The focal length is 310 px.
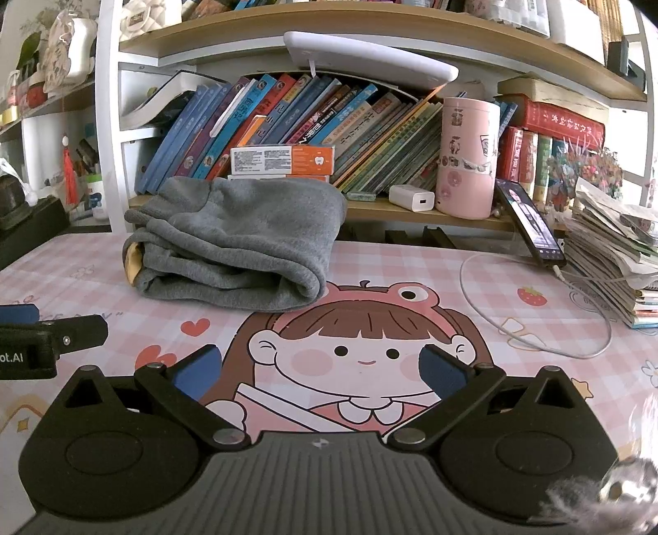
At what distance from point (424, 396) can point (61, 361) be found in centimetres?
27.5

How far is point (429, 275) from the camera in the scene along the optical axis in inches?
12.40

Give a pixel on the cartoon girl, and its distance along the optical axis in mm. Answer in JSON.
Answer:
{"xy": [354, 350], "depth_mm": 213}

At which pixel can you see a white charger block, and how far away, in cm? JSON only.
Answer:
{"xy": [411, 198], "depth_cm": 38.5}

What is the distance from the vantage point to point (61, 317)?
0.748ft

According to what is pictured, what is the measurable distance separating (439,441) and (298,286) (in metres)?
0.184

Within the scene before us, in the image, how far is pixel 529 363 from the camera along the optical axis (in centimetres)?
18.7

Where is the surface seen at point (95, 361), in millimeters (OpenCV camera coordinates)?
(-172, 68, 184)

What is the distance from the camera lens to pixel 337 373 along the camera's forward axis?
19.3 cm

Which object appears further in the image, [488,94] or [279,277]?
[488,94]

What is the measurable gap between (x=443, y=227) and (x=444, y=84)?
346 millimetres

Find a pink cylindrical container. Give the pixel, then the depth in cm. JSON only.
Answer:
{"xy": [469, 156], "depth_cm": 33.7}

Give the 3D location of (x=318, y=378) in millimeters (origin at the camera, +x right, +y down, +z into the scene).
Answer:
(0, 67, 189)

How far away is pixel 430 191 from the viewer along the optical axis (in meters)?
0.433

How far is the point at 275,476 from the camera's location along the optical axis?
0.045 m

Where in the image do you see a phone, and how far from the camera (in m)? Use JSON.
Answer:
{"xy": [529, 224], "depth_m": 0.345}

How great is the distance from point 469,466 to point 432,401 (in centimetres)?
13.7

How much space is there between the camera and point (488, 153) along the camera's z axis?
332mm

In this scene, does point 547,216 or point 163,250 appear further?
point 547,216

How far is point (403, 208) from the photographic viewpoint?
40.5cm

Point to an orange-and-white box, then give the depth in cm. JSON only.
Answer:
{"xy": [282, 160], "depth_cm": 39.6}

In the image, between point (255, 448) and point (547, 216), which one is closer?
point (255, 448)
